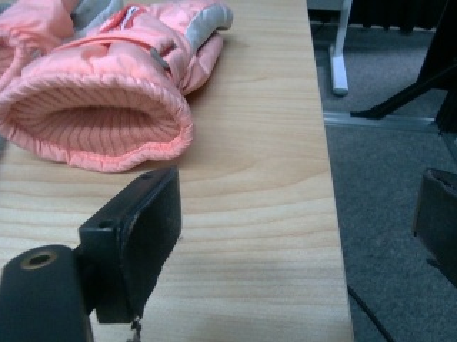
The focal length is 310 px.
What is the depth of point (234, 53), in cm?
28.3
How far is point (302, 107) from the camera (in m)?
0.22
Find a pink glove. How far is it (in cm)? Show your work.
Pixel: (93, 110)
Endpoints: (91, 33), (165, 159)
Span in pixels = sqrt((165 - 91)^2 + (159 - 33)^2) = 146 px
Real span ≈ 7.6 cm
Distance = focal length * real span / span in pixels = 310 * 7.6 / 146 = 16.1 cm
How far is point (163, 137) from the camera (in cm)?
15.9
